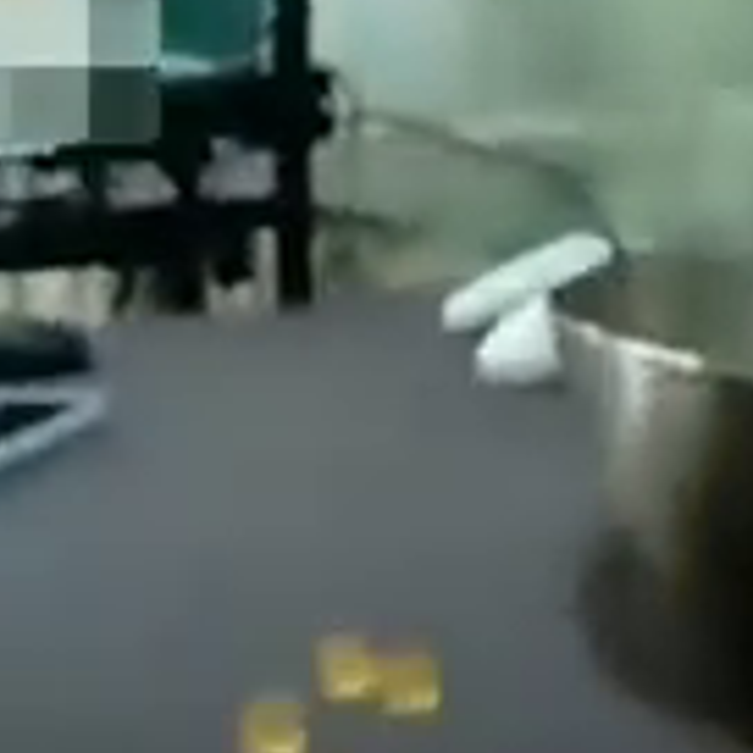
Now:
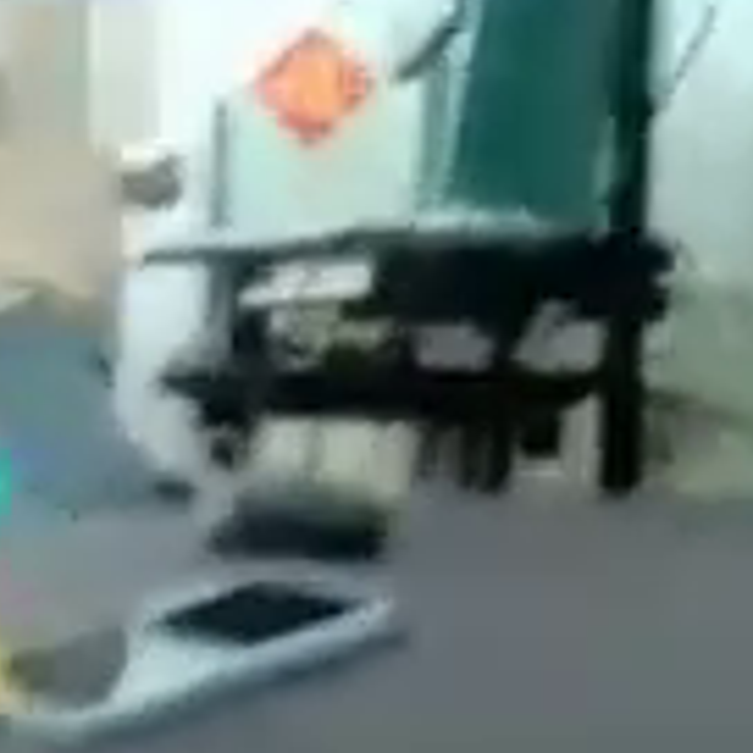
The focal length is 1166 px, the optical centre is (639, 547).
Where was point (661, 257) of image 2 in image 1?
[322, 83]
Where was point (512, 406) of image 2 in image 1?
[198, 242]
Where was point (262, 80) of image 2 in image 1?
out of view
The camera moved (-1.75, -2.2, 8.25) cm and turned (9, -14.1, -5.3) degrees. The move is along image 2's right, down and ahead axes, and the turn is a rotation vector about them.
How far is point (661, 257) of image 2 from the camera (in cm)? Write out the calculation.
In image 1: (322, 83)
Lens distortion: too large to triangulate
Depth ~ 89.8 cm
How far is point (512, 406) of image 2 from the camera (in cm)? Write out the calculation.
In image 1: (198, 242)
Lens distortion: too large to triangulate
Depth ~ 178.5 cm
